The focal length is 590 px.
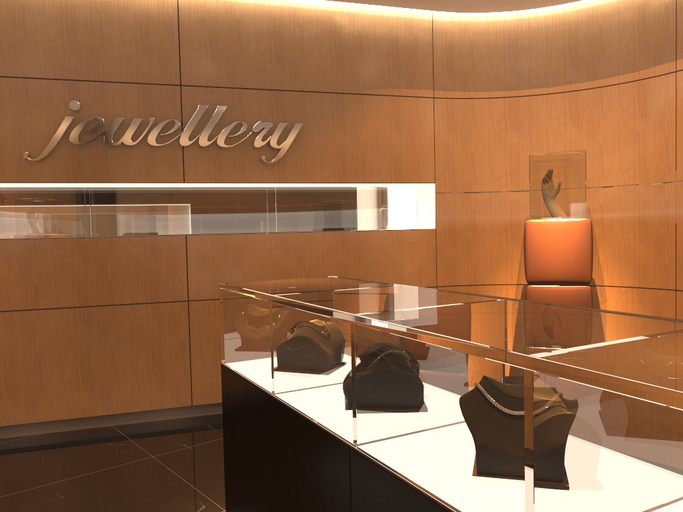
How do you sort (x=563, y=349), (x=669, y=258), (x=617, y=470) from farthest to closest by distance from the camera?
1. (x=669, y=258)
2. (x=563, y=349)
3. (x=617, y=470)

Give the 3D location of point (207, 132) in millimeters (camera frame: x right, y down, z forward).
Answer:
(-1036, -954, 4560)

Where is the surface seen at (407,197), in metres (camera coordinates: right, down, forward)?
(0.57, -0.51, 5.15)

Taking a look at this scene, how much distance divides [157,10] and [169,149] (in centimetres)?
105

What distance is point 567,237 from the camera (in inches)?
172

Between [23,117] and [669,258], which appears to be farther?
[669,258]

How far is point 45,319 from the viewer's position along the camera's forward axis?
170 inches

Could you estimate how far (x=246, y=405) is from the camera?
2.45m

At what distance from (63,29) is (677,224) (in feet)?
15.7

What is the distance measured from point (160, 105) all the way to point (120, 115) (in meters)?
0.30

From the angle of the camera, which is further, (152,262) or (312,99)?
(312,99)

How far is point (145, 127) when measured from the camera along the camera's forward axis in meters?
4.48

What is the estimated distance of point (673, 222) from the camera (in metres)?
4.55

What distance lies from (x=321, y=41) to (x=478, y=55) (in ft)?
4.67

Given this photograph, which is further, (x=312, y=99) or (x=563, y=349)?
(x=312, y=99)

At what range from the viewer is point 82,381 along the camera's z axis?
14.5 ft

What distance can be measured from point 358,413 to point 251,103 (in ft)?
11.7

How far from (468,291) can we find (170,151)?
2.81 metres

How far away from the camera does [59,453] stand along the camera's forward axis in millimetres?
3990

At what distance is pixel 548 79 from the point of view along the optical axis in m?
5.14

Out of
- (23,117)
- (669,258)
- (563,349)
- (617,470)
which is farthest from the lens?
(669,258)

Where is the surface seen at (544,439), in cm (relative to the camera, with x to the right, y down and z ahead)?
(36, 32, 104)

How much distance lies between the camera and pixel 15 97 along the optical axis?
4.21 meters
